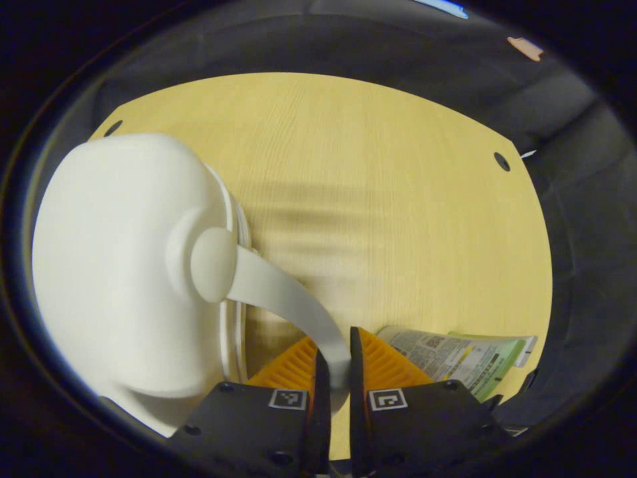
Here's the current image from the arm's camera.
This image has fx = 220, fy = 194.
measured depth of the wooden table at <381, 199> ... 23.4 cm.
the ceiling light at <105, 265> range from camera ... No ceiling light visible.
